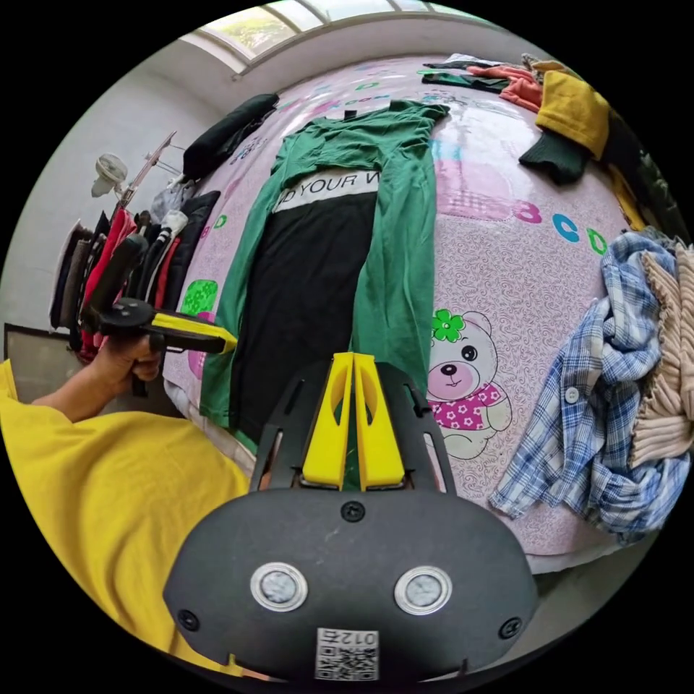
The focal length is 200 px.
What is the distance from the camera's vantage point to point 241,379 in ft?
0.954

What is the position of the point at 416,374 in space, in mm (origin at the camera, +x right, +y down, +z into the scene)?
(66, 21, 192)

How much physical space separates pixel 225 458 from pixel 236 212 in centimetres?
54.0

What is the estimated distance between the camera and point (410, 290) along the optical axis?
0.197m

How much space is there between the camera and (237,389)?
0.947 ft

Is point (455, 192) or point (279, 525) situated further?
point (455, 192)

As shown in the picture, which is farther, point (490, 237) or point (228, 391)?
point (228, 391)

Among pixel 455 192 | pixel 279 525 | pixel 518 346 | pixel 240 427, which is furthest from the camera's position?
pixel 240 427

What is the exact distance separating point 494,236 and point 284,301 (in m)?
0.293

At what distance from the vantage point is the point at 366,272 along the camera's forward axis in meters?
0.225

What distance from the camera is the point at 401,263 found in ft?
0.690

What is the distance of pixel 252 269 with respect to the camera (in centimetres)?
31.7

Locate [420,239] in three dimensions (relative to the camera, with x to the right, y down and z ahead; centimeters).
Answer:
(8.1, -12.8, 20.0)

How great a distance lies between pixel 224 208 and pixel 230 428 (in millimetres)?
548

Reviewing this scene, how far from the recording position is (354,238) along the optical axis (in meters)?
0.248

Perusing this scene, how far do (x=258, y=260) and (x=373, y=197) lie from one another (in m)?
0.218

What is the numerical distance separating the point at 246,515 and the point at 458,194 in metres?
0.353

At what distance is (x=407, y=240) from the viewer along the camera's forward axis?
0.687 feet

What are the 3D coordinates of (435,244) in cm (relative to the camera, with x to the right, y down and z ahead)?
(10.4, -13.0, 21.0)

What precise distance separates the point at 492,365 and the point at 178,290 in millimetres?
706

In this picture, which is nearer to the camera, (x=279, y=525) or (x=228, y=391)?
(x=279, y=525)

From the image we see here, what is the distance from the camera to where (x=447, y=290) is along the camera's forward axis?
201 mm

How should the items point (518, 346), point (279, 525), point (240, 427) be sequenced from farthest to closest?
1. point (240, 427)
2. point (518, 346)
3. point (279, 525)
